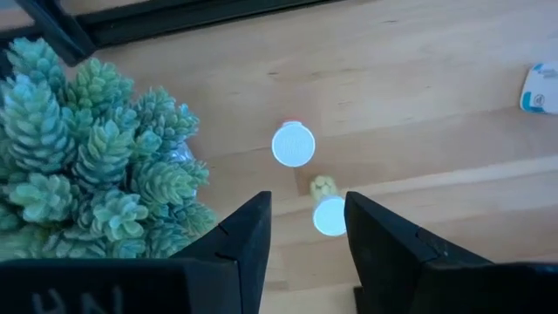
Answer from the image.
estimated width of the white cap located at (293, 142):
3 cm.
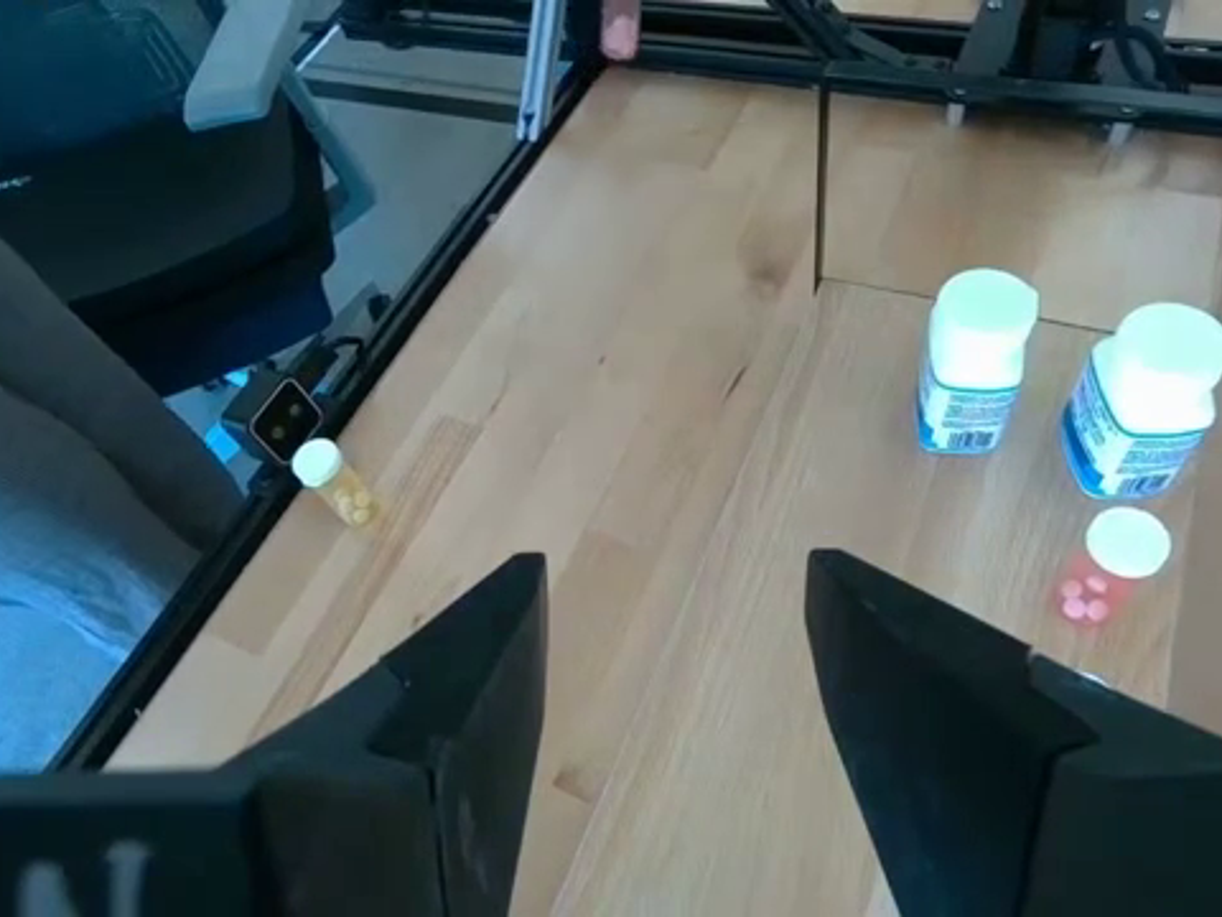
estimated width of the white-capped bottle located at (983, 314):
4 cm.
